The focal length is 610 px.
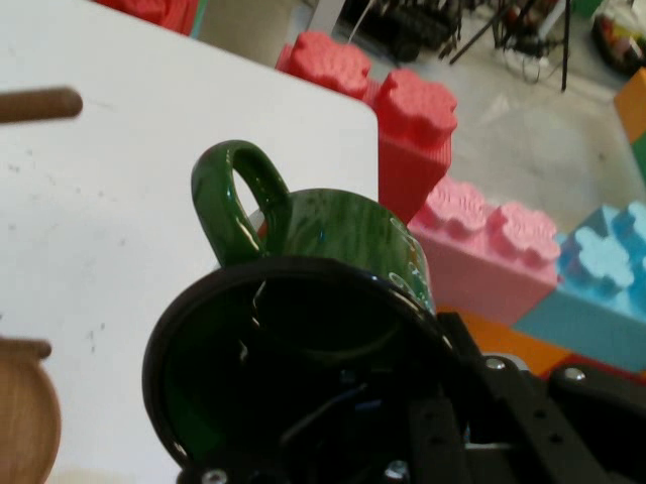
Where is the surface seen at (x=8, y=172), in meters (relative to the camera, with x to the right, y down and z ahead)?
(-0.274, -0.060, 0.535)

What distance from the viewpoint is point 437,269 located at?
113.8 centimetres

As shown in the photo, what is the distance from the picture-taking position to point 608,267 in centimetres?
117.0

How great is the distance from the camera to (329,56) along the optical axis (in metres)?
0.932

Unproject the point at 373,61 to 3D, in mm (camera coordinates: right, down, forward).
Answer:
(179, -645, 2186)

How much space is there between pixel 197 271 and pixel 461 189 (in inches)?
28.42

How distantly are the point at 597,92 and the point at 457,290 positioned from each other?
2079 mm

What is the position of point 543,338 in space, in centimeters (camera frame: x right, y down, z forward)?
(44.1, 19.5, 123.5)

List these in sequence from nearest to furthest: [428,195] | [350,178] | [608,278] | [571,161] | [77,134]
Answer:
[77,134]
[350,178]
[428,195]
[608,278]
[571,161]

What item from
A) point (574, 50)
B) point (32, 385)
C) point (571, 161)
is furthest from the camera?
point (574, 50)

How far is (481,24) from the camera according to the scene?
9.095ft

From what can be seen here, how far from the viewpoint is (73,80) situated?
640 mm

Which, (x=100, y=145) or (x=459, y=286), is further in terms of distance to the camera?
(x=459, y=286)

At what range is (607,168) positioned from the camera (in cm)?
237.2

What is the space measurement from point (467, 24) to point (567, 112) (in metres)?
0.583

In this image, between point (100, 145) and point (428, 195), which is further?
point (428, 195)

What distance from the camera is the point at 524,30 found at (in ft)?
9.277

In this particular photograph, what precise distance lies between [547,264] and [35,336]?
931mm

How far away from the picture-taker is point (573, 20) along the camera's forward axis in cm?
329.2

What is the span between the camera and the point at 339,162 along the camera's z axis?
710 millimetres

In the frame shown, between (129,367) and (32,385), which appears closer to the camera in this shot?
(32,385)

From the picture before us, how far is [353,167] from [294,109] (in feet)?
0.356

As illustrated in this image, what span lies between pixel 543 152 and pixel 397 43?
67.4cm
